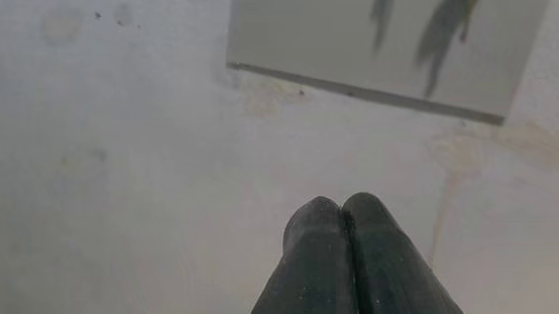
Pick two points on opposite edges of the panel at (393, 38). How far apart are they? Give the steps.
Real span ≈ 30.5 cm
Endpoints: (228, 38), (535, 38)
Apparent span = 535 - 228 = 307 px
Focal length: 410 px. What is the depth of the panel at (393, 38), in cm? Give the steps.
Depth = focal length · real span / apparent span = 410 · 30.5 / 307 = 40.7 cm
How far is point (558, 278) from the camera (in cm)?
42.6
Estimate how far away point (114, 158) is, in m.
0.589
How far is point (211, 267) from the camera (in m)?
0.596
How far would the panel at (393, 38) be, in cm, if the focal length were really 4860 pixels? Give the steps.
Depth = focal length · real span / apparent span = 4860 · 30.5 / 307 = 482.8 cm
